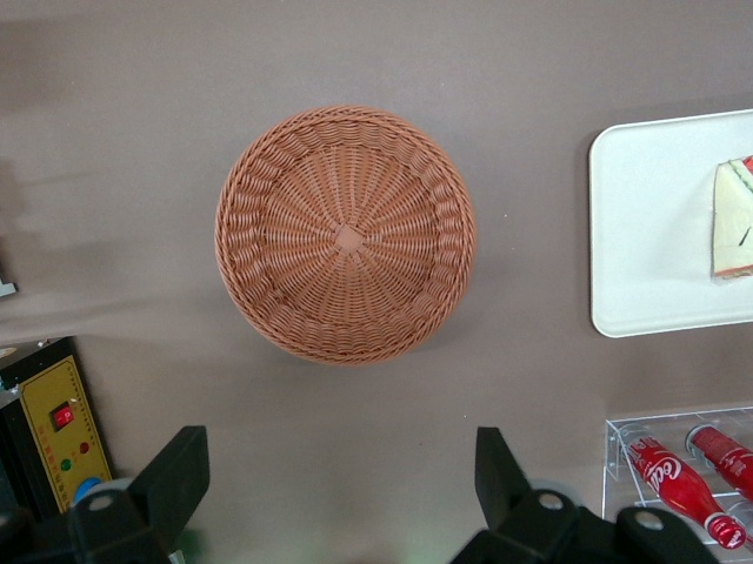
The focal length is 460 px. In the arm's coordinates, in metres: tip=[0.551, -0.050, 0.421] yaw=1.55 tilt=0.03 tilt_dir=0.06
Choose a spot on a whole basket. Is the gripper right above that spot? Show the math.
Whole basket: pixel (346, 233)
Spot straight below the gripper: (367, 266)
Gap right in the picture ~ -0.024 m
Gap up in the picture ~ 0.042 m
Picture right, in the arm's axes = (cos(yaw), sin(yaw)) = (cos(1.55), sin(1.55)) = (0.021, 1.000)
Picture up, in the arm's axes = (-sin(yaw), cos(yaw)) = (-1.000, 0.021)
Move = gap right * picture right + gap up * picture up = -0.024 * (0.021, 1.000) + 0.042 * (-1.000, 0.021) = (-0.043, -0.023) m
Target = tip + move = (0.551, -0.050) + (-0.043, -0.023) = (0.508, -0.073) m
Length of the move = sqrt((-0.043)**2 + (-0.023)**2) = 0.049 m
Lined up (within 0.02 m)? 0.049 >= 0.02, so no
